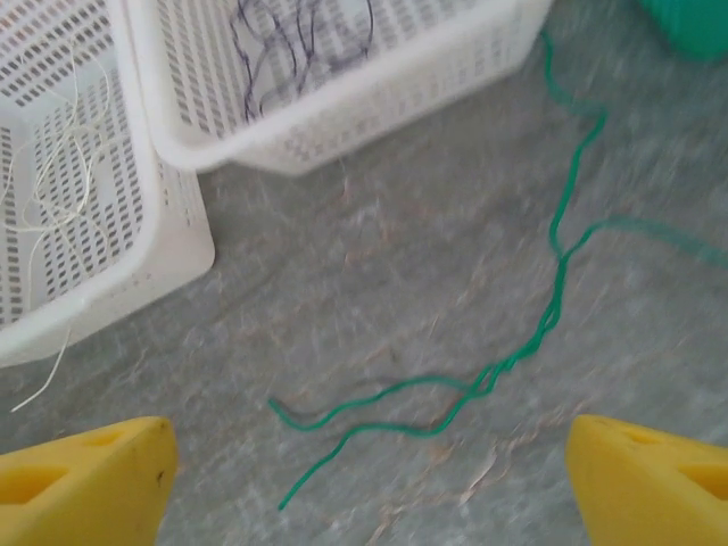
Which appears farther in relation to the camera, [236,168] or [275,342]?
[236,168]

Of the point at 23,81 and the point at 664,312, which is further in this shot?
the point at 23,81

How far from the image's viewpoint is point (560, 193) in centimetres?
27.4

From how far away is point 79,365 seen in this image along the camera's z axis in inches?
14.79

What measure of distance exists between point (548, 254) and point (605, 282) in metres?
0.035

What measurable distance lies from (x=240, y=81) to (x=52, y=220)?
235 mm

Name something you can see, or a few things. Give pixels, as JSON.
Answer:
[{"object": "green cable", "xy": [489, 379]}]

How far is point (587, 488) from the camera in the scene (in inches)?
3.37

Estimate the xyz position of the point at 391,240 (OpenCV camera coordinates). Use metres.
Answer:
(0.016, -0.020, 0.305)

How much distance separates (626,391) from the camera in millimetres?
237

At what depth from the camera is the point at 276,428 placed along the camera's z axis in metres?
0.300

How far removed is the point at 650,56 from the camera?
0.275 m

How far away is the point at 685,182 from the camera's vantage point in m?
0.252

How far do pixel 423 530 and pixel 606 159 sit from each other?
0.246 meters

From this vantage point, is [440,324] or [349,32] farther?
[349,32]

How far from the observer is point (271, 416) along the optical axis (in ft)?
0.997

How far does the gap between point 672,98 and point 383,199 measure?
187mm

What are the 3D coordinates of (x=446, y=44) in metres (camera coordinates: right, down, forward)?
(0.036, -0.105, 0.207)
